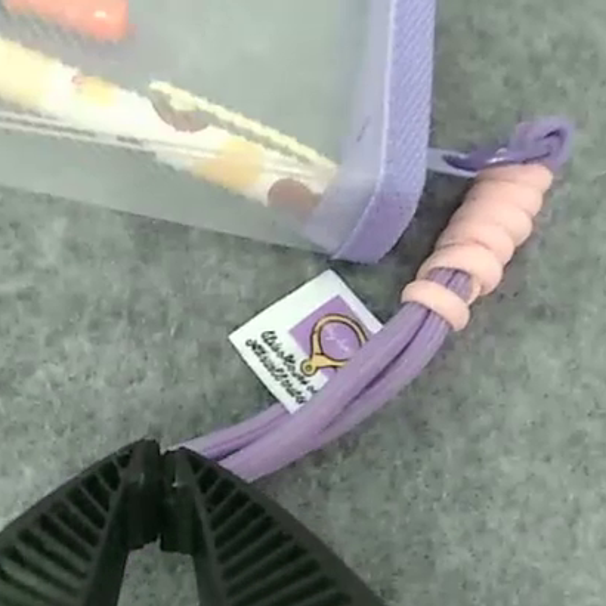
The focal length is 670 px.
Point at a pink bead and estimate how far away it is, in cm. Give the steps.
Position in the image: (481, 228)
Edge pixels: (451, 219), (511, 258)
Size in pixels = sqrt((511 - 451)**2 + (258 - 219)**2) = 72 px
Real size ~ 1.5 cm
Distance = focal length * real size / size in pixels = 670 * 1.5 / 72 = 14.0 cm
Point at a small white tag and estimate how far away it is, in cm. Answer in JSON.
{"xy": [303, 340], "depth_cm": 14.7}
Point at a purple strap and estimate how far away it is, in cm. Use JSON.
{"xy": [351, 401], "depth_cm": 13.9}
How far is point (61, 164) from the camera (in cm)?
14.4
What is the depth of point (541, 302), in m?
0.157
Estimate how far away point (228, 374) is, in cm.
14.4
